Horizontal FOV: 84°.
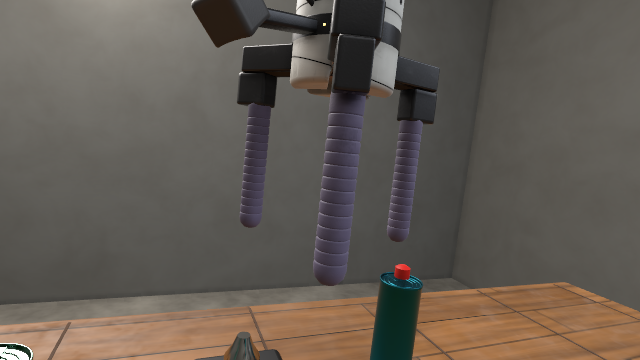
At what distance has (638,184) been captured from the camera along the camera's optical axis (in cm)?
201.9

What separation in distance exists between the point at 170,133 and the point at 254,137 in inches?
86.26

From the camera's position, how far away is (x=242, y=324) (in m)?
0.59

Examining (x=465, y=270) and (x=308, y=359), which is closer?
(x=308, y=359)

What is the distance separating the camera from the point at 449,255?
3.25 metres

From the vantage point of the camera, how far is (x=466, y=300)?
31.01 inches

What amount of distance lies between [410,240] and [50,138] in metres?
2.65

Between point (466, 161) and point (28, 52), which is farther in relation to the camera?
point (466, 161)

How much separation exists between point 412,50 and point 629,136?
1516 millimetres

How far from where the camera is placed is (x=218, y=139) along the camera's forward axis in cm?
235.7

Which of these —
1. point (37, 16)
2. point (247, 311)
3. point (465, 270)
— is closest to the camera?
point (247, 311)

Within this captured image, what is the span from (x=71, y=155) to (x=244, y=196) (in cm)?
227.5

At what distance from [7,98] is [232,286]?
1715 millimetres

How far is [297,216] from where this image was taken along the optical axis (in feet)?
8.67

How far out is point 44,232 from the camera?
6.776 feet

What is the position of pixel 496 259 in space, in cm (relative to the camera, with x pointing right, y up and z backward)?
(142.1, -64.0, -286.1)

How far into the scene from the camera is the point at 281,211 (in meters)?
2.59

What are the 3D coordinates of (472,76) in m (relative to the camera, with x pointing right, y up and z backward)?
(1.318, 0.895, -3.071)

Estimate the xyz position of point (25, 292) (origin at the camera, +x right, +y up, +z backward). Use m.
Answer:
(-1.716, -0.656, -2.071)

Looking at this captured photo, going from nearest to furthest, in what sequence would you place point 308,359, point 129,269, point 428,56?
1. point 308,359
2. point 129,269
3. point 428,56

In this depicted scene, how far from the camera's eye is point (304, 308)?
2.191 feet

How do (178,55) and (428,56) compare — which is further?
(428,56)

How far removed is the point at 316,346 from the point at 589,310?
670 mm
